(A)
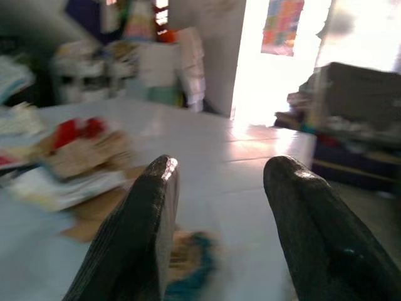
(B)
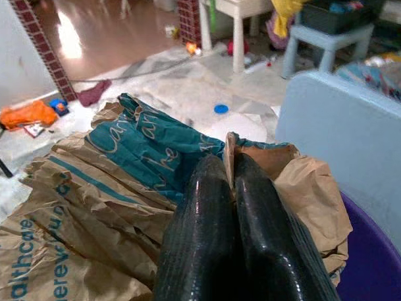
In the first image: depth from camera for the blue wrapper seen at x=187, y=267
20.4 cm
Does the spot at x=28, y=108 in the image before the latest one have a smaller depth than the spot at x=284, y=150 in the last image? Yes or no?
no
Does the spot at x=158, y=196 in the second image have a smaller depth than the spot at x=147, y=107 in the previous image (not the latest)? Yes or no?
yes
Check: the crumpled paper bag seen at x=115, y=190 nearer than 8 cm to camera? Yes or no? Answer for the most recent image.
no
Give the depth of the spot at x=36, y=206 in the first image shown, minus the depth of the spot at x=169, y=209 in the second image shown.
21.0 cm
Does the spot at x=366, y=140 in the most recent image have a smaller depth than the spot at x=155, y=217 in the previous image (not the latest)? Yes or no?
no
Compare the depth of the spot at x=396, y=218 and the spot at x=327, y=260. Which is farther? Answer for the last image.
the spot at x=396, y=218
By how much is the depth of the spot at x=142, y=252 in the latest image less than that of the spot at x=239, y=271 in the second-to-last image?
15.0 cm
